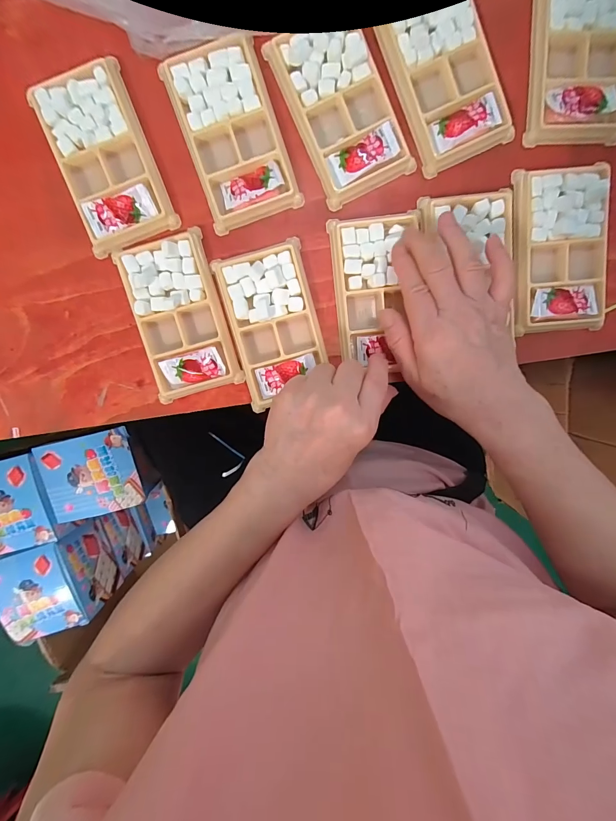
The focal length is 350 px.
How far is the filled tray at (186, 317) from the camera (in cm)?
31.2
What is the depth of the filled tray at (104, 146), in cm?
29.4
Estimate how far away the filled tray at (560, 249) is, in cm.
30.8
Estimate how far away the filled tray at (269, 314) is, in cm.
31.4
